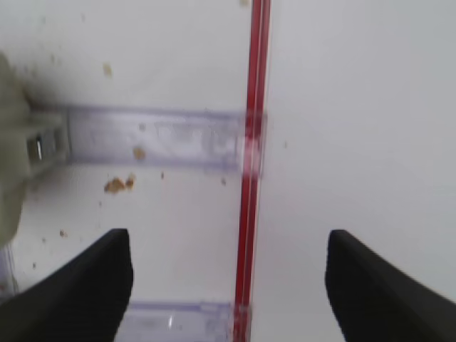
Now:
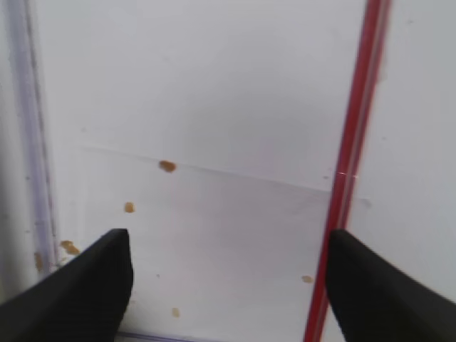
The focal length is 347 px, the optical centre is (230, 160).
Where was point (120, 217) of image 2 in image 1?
out of view
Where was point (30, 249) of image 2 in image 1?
out of view
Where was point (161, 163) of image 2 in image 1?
out of view
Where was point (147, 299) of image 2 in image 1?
[77, 59]
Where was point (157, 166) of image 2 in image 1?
out of view
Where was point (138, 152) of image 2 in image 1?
out of view
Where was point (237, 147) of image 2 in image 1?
out of view
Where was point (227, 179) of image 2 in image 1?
out of view
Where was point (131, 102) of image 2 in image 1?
out of view
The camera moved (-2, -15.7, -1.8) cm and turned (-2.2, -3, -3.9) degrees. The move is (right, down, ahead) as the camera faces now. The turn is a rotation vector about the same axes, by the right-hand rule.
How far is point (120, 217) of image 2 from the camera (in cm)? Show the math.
In image 1: out of view, so can't triangulate
Depth by eye ≈ 20.0 cm
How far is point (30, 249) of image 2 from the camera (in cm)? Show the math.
In image 1: out of view, so can't triangulate
Depth by eye ≈ 21.1 cm
